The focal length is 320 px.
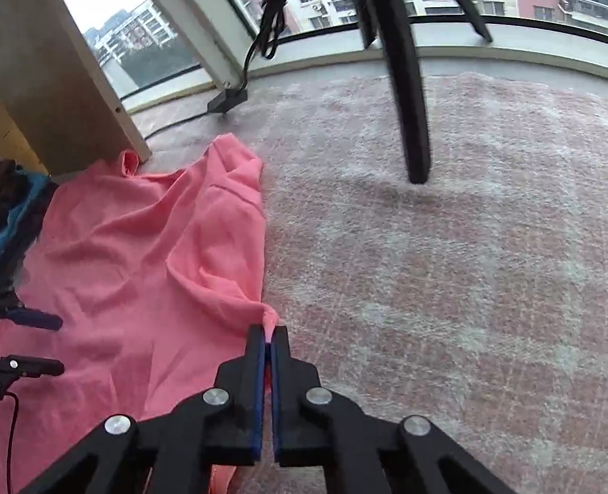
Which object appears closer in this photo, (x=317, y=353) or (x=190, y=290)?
(x=317, y=353)

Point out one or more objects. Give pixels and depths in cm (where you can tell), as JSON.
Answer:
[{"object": "wooden panel", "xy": [50, 61], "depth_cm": 25.3}, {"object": "black cable", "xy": [262, 35]}, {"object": "pink shirt", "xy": [143, 278], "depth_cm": 22.1}, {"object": "checked carpet", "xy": [500, 294], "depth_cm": 12.6}]

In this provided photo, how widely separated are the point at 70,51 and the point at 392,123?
1.113 feet

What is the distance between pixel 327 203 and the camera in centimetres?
19.4

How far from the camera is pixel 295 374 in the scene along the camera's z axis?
0.291ft

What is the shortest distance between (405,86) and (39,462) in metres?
0.390

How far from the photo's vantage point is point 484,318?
12.4 centimetres

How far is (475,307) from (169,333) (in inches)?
6.80

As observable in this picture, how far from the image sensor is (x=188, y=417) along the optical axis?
0.064 m

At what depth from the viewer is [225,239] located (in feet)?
0.629

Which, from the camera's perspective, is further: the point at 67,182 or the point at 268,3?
the point at 67,182

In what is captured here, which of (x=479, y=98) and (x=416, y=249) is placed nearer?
(x=416, y=249)

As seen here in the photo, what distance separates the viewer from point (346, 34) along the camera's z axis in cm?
27.4

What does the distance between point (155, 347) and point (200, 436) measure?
0.143 metres

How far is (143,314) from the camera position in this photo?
0.202 meters

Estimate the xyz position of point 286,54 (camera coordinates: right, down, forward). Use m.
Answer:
(-0.014, -0.211, 0.305)

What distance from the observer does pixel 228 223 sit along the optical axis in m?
0.194

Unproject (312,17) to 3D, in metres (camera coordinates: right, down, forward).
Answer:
(0.016, -0.244, 0.278)
